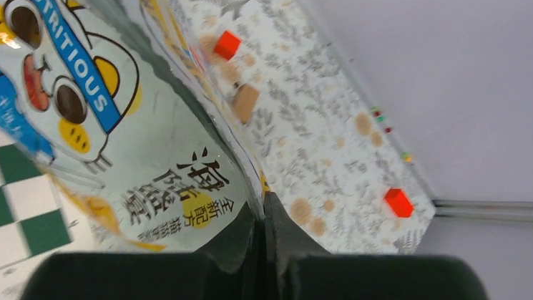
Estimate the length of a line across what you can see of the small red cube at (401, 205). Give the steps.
Actual size ≈ 5.9 cm
Endpoints: (389, 189), (409, 216)
Size in the image = sqrt((409 - 389)^2 + (216 - 189)^2) = 34 px
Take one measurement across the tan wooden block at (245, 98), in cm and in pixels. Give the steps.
Actual size ≈ 4.9 cm
Endpoints: (238, 118), (250, 85)
Size in the image = sqrt((250 - 238)^2 + (118 - 85)^2) = 35 px
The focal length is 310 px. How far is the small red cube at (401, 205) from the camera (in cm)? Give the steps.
Distance from the camera = focal length * actual size / size in the image = 310 * 5.9 / 34 = 53.8 cm
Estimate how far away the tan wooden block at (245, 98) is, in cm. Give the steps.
Distance from the camera = focal length * actual size / size in the image = 310 * 4.9 / 35 = 43.4 cm
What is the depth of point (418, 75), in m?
0.487
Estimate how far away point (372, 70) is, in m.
0.536
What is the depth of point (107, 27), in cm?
14.1
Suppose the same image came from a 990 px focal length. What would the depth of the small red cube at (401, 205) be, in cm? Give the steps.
Distance from the camera = focal length * actual size / size in the image = 990 * 5.9 / 34 = 171.8 cm
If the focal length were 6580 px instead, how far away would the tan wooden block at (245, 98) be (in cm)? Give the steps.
Distance from the camera = focal length * actual size / size in the image = 6580 * 4.9 / 35 = 921.2 cm
